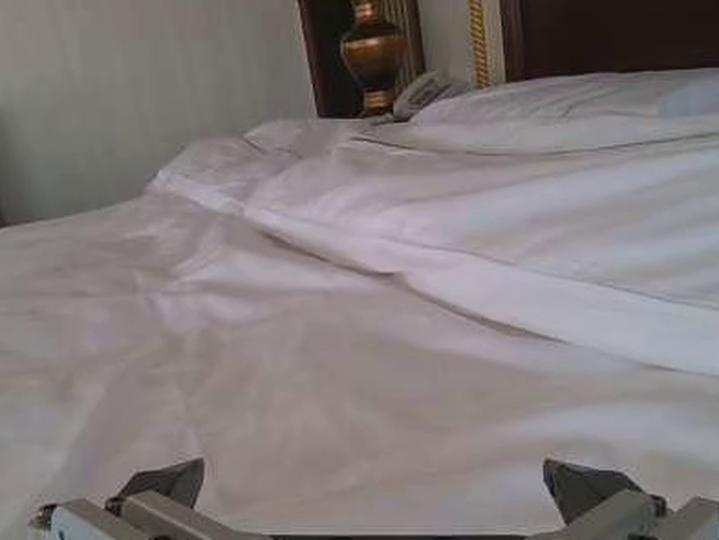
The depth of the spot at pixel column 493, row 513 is 319 millimeters.
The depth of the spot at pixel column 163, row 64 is 3289 millimeters.
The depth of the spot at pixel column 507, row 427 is 388 millimeters.
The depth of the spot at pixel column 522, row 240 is 520 millimeters.
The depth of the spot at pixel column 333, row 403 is 464 millimeters.
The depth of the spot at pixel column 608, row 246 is 460 millimeters.
